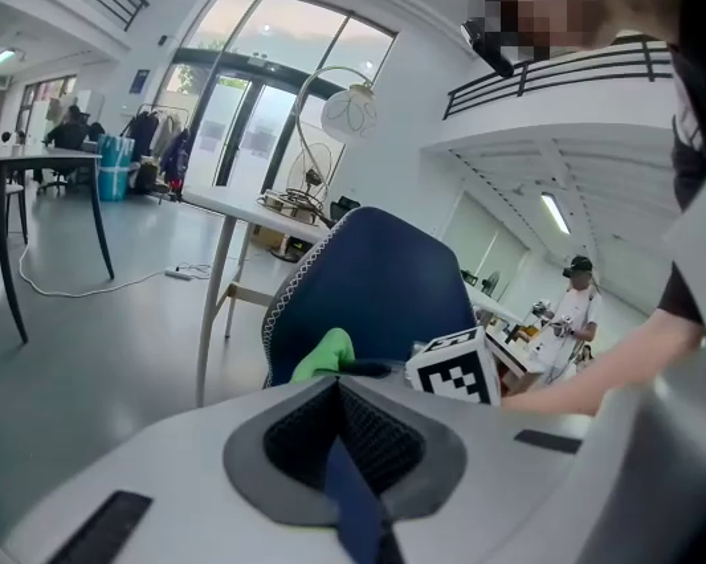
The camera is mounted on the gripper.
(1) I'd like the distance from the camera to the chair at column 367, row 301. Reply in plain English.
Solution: 31.1 centimeters or so.
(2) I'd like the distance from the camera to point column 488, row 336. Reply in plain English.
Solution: I'd say 144.1 centimeters.
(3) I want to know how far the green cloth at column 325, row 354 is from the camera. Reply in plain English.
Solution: It's roughly 24.7 centimeters from the lens.
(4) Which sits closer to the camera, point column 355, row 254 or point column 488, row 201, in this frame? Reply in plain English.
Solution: That would be point column 355, row 254.
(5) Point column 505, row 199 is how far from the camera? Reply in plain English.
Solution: About 376.6 centimeters from the camera.
